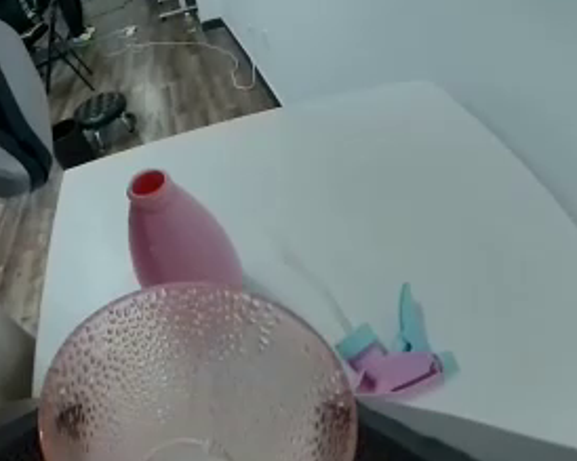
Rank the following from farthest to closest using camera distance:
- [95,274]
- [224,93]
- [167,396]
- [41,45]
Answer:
1. [41,45]
2. [224,93]
3. [95,274]
4. [167,396]

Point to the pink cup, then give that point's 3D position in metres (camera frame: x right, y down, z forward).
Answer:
[199, 417], at (-0.021, 0.048, 0.072)

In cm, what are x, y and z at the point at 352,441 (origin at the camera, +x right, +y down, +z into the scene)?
(1.9, 5.3, 7.4)

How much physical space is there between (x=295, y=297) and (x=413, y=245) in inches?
5.15

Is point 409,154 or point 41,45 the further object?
point 41,45

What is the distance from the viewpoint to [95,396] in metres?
0.062

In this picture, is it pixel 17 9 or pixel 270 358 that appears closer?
pixel 270 358

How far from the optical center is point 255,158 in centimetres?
40.6

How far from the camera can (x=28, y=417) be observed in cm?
5.1

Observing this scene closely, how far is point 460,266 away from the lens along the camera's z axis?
305 mm

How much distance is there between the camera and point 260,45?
184.0 centimetres

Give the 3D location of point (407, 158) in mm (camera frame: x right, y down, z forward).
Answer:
(149, -88, 400)

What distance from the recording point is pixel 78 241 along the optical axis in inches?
13.10

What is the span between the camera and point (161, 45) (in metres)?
2.835

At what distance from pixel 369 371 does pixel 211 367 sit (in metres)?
0.185

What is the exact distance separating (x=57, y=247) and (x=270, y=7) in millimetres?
1532

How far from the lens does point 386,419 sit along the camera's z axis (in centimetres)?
7.0

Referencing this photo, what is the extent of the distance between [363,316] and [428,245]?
106 mm
